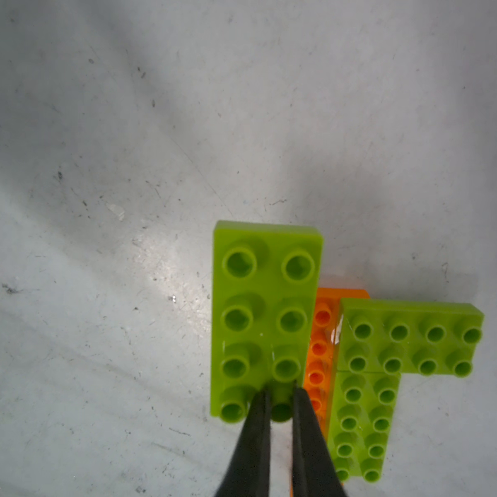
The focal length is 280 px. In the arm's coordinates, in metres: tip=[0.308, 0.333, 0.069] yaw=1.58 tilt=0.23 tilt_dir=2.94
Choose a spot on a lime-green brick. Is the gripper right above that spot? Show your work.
Lime-green brick: pixel (264, 297)
Going straight down, the gripper lands at: (284, 406)
Error right in the image ≈ -0.007 m
Error up in the image ≈ 0.037 m
Image right, in the arm's axes = (cos(yaw), sin(yaw)) = (cos(1.58), sin(1.58)) = (-0.009, 1.000)
Image up, in the arm's axes = (-sin(yaw), cos(yaw)) = (-1.000, -0.009)
Move = error right * image right + error up * image up = -0.007 * (-0.009, 1.000) + 0.037 * (-1.000, -0.009) = (-0.037, -0.007) m
Goal = tip + move = (0.308, 0.333) + (-0.037, -0.007) = (0.271, 0.326) m
Distance to move = sqrt((-0.037)^2 + (-0.007)^2) = 0.038 m
Lined up (within 0.02 m)? 0.038 >= 0.02, so no
